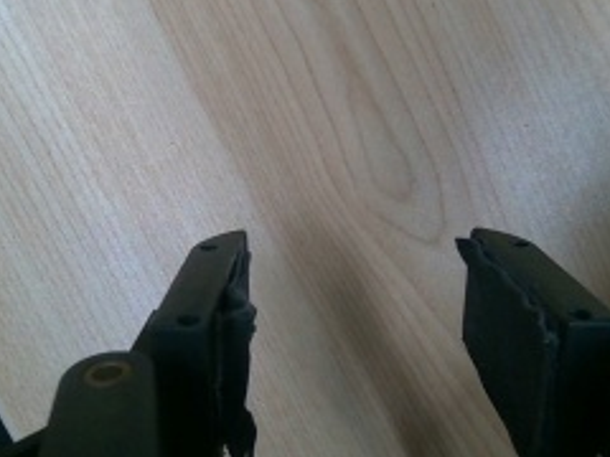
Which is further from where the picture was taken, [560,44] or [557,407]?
[560,44]

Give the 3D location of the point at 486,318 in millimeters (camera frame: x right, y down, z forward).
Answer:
(29, 15, 89)

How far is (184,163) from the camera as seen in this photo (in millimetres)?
138

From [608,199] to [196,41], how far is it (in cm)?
11.1

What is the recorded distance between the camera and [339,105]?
13.8cm

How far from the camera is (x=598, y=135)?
138 millimetres

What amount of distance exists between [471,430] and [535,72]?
0.092 metres

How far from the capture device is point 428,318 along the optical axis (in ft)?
0.456

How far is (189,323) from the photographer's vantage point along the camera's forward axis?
7.2 centimetres

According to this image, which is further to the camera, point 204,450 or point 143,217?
point 143,217

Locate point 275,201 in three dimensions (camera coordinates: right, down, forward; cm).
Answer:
(-0.7, -0.7, 13.8)

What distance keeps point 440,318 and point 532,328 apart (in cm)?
6.7

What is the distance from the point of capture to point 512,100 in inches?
5.42

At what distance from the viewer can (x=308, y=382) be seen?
13.9 centimetres

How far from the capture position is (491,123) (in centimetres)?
13.8

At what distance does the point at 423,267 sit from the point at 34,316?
99 millimetres

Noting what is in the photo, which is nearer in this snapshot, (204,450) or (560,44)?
(204,450)

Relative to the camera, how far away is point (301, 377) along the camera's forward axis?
13.9 cm

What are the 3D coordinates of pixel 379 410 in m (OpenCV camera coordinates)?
(0.019, 0.046, 0.139)

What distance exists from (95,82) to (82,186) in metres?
0.026

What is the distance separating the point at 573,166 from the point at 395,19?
0.058 metres
